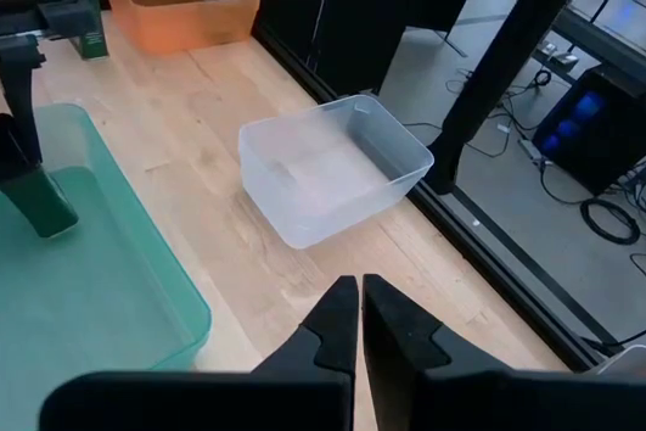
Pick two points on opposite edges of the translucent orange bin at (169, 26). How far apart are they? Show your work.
True span ≈ 17.8 cm
Opposite edges: (119, 27), (251, 27)
Apparent span = 251 - 119 = 132 px
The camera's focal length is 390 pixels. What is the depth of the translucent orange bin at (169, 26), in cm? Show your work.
Depth = focal length · true span / apparent span = 390 · 17.8 / 132 = 52.6 cm
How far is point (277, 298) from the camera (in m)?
0.357
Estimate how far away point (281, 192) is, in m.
0.364
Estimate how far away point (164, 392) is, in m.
0.035
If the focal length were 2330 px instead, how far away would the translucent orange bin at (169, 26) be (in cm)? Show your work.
Depth = focal length · true span / apparent span = 2330 · 17.8 / 132 = 314.2 cm
